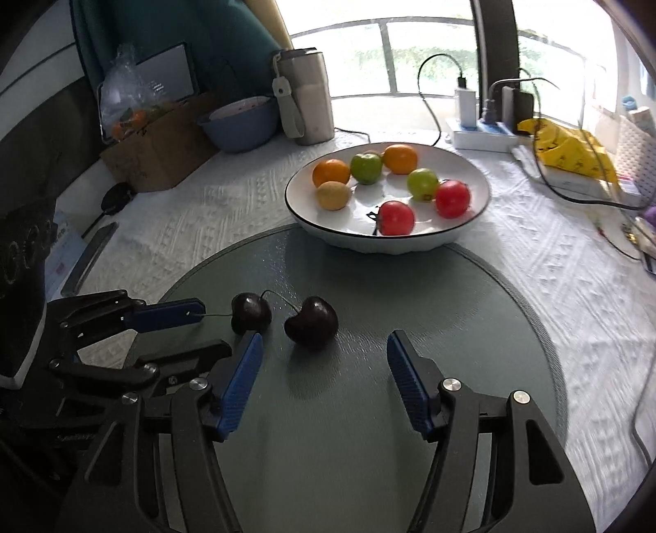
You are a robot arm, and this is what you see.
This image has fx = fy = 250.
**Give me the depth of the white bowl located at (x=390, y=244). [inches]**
5.8

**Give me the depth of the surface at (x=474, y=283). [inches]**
5.7

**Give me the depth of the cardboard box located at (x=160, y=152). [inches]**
13.1

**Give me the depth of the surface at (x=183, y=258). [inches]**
9.3

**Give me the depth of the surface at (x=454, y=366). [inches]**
4.5

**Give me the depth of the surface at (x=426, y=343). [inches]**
5.0

